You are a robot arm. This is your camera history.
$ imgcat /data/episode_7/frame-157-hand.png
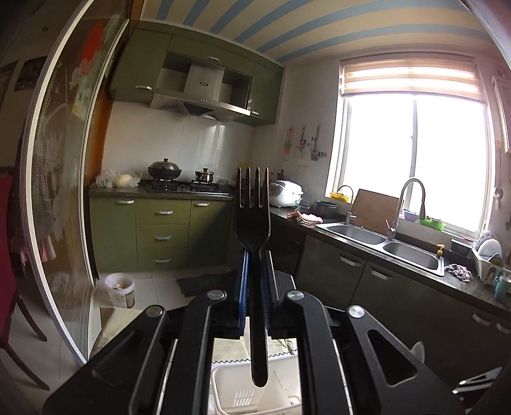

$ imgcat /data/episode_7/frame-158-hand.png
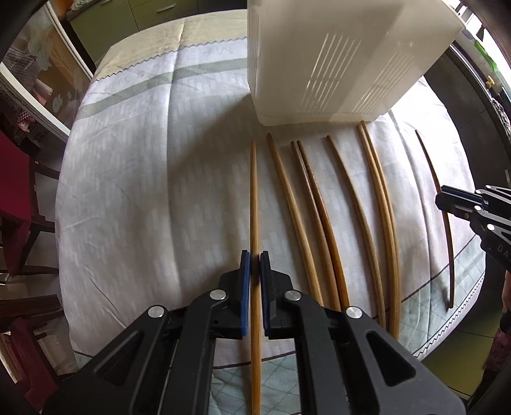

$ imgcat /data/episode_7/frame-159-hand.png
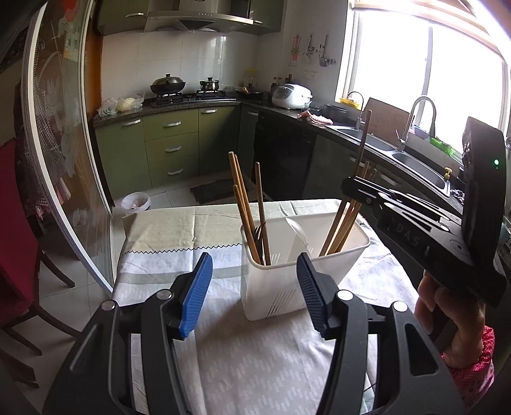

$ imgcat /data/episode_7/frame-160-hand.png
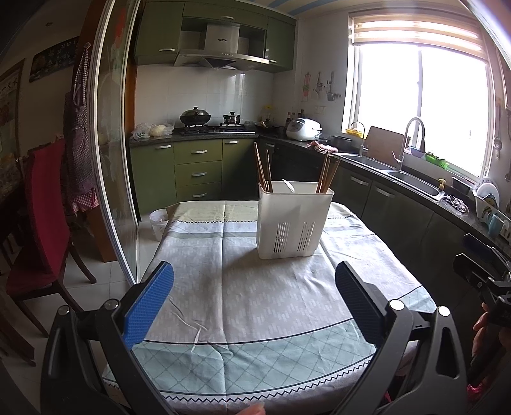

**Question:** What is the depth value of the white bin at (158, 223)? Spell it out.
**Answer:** one hundred forty-five centimetres

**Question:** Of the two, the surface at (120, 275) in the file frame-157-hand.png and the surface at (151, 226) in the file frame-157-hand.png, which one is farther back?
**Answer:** the surface at (151, 226) in the file frame-157-hand.png

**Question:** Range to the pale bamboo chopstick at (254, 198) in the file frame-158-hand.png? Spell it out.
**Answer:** fourteen centimetres

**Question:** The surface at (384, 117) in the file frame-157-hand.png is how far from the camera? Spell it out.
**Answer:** one hundred twenty-five centimetres

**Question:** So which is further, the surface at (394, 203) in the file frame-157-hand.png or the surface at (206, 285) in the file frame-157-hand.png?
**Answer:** the surface at (206, 285) in the file frame-157-hand.png

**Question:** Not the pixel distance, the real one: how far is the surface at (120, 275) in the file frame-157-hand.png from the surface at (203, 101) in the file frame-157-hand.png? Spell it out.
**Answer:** one hundred sixty centimetres

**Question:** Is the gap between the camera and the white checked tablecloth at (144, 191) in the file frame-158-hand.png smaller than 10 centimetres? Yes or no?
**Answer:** no

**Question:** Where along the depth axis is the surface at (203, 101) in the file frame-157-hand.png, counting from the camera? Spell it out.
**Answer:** one hundred fifty-one centimetres

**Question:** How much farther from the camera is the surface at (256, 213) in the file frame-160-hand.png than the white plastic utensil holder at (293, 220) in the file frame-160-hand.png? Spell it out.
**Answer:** twenty-three centimetres

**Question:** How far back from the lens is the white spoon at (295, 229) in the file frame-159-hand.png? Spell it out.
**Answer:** twenty-three centimetres

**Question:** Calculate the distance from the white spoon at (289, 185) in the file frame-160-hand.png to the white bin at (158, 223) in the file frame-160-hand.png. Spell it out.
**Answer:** one hundred thirty-five centimetres

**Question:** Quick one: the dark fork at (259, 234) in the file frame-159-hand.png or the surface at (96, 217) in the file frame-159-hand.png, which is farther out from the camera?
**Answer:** the surface at (96, 217) in the file frame-159-hand.png

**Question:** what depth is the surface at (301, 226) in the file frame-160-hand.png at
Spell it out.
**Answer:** thirty-eight centimetres

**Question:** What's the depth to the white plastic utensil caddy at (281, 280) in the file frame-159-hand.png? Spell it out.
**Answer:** nineteen centimetres

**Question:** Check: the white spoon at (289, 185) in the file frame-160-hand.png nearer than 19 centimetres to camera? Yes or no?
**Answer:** no

